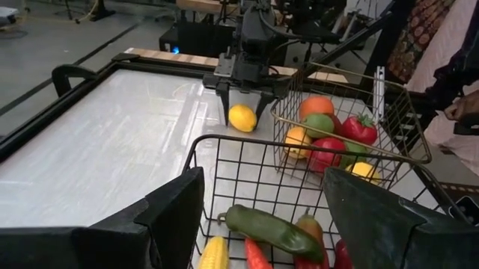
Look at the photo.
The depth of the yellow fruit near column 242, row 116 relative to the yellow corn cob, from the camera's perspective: farther.
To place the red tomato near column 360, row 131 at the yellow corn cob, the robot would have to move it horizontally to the left in the image.
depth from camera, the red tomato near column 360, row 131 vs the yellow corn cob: farther
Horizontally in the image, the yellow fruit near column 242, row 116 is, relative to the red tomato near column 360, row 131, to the left.
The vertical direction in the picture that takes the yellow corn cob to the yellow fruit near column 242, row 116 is up.
